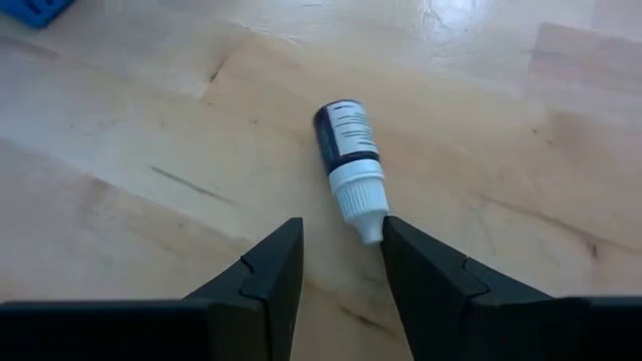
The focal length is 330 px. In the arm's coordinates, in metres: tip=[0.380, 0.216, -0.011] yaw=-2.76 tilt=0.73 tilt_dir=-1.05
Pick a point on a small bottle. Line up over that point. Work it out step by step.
Small bottle: at (345, 150)
Spot straight below the gripper: (351, 233)
Gap right in the picture: about 0.000 m
Gap up in the picture: about 0.022 m
Picture right, in the arm's axes = (cos(yaw), sin(yaw)) = (cos(-2.76), sin(-2.76)) = (-0.928, -0.372)
Picture up, in the arm's axes = (-sin(yaw), cos(yaw)) = (0.372, -0.928)
Move = gap right * picture right + gap up * picture up = 0.000 * (-0.928, -0.372) + 0.022 * (0.372, -0.928) = (0.008, -0.020) m
New position = tip + move = (0.380, 0.216) + (0.008, -0.020) = (0.388, 0.196) m
Distance to move = sqrt(0.008^2 + (-0.020)^2) = 0.022 m
Already lined up (within 0.02 m)? 0.022 >= 0.02, so no
